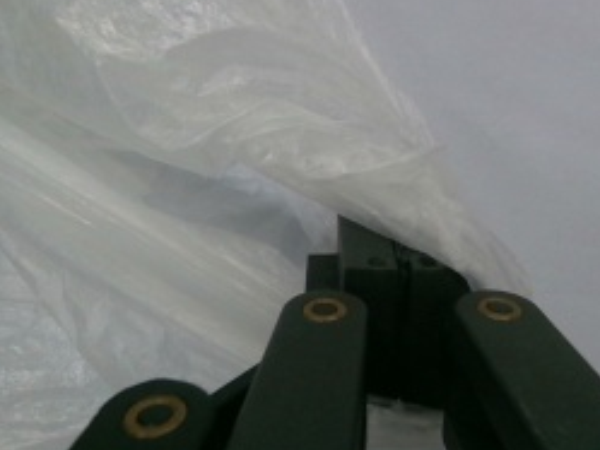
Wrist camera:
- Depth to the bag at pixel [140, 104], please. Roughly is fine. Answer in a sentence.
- The bag at pixel [140, 104] lies at roughly 0.11m from the camera.
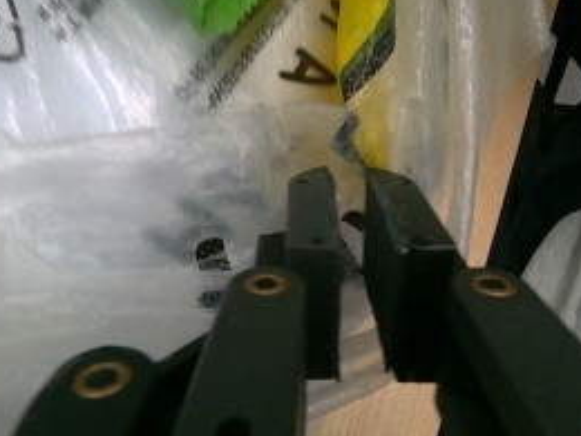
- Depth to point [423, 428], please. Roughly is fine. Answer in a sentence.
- Point [423, 428] lies at roughly 0.15m from the camera.
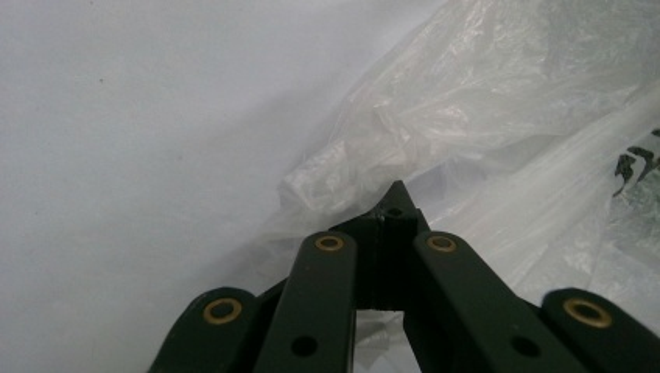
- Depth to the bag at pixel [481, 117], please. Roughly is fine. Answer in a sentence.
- The bag at pixel [481, 117] lies at roughly 0.13m from the camera.
